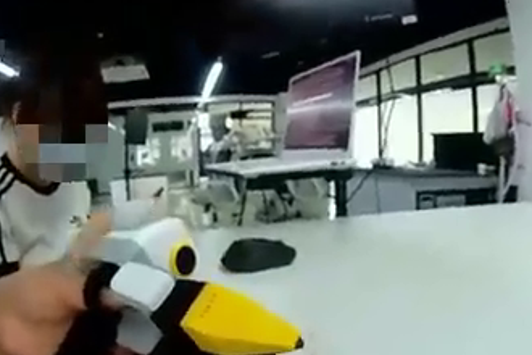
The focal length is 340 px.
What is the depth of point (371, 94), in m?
5.074
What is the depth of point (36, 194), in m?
0.512
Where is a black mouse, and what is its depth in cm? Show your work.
Pixel: (252, 254)
Opposite edges: (223, 254), (295, 254)
Size in pixels = 295 - 223 = 72 px
Physical size ~ 9.8 cm
Distance from the camera = focal length * physical size / size in pixels = 340 * 9.8 / 72 = 46.3 cm
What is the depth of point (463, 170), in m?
2.759
